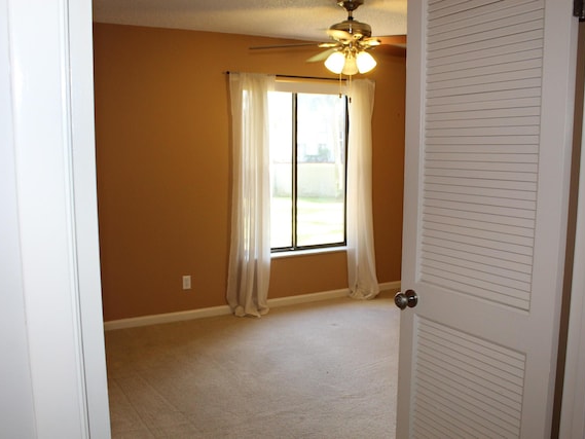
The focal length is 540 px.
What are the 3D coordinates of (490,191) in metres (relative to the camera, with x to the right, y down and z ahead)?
(0.64, -0.09, 1.75)

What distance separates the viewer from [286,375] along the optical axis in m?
3.65

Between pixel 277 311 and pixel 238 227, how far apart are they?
0.91 m

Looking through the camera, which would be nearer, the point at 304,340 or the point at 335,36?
the point at 335,36

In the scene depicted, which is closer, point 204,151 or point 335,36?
point 335,36

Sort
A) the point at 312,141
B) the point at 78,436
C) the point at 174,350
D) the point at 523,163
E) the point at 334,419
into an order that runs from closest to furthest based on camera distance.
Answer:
the point at 78,436
the point at 523,163
the point at 334,419
the point at 174,350
the point at 312,141

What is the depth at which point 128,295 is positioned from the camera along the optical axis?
456 centimetres

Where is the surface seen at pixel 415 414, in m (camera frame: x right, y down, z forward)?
(0.48, 0.76, 2.09)

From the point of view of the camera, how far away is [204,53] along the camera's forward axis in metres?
4.64

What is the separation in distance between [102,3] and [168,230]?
1883 millimetres

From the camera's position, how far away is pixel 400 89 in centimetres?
571

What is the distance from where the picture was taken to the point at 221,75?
15.5 feet

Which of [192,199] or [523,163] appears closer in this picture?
[523,163]

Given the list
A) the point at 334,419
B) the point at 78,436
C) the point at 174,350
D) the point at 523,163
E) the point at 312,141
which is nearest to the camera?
the point at 78,436

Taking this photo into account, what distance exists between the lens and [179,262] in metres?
4.75

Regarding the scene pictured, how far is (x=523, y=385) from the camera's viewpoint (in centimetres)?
168

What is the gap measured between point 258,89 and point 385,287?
2545mm

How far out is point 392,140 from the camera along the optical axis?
18.9 feet

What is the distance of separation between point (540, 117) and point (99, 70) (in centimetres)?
359

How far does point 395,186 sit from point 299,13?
7.95 feet

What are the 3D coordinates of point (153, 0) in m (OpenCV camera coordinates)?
(-0.93, -1.47, 3.59)

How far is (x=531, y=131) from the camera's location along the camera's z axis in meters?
1.61

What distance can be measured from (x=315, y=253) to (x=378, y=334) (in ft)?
4.08
